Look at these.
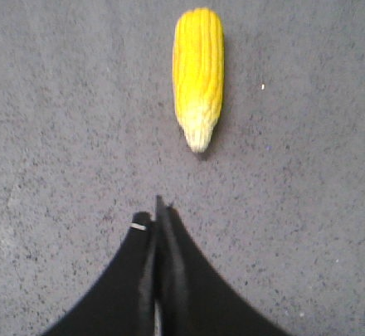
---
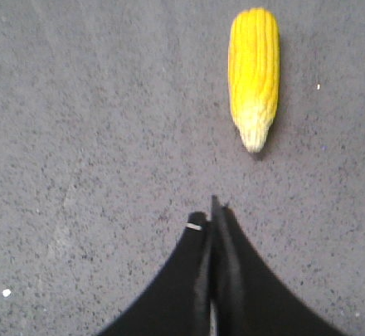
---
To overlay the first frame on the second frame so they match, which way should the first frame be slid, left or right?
Right.

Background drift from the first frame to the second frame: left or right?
Right.

